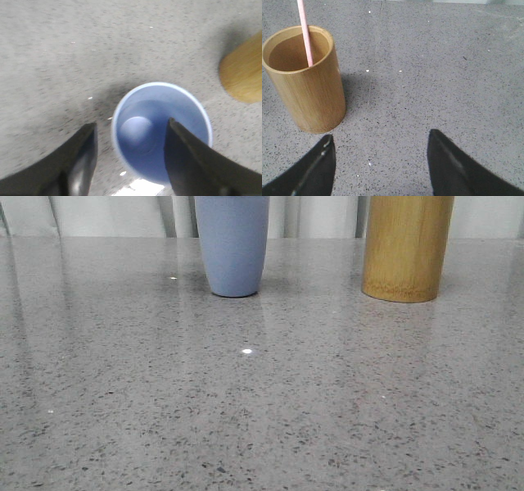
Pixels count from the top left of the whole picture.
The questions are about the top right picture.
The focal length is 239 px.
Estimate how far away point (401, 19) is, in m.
0.523
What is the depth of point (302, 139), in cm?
33.2
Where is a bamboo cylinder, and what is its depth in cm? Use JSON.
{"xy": [305, 83], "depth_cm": 25.3}
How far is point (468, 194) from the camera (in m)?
0.066
